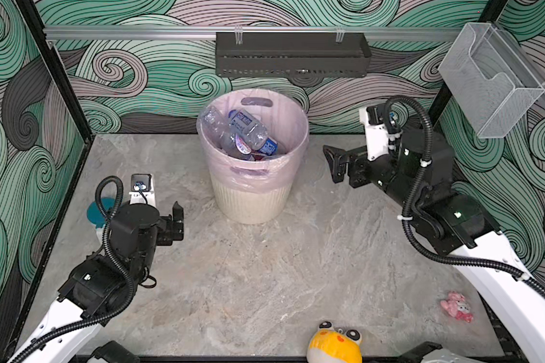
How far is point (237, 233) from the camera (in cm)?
98.8
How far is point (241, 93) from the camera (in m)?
0.94
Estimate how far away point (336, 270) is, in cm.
91.9
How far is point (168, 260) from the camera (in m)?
0.94
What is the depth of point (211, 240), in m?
0.98
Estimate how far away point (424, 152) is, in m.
0.48
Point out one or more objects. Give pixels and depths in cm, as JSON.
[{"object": "white ribbed waste bin", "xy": [238, 204], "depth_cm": 92.6}]
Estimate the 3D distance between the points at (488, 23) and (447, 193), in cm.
66.4
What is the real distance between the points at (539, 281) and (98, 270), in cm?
94.1
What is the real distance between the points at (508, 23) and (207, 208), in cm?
92.3
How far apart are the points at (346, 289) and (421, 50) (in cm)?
71.1
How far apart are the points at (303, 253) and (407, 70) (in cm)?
64.7
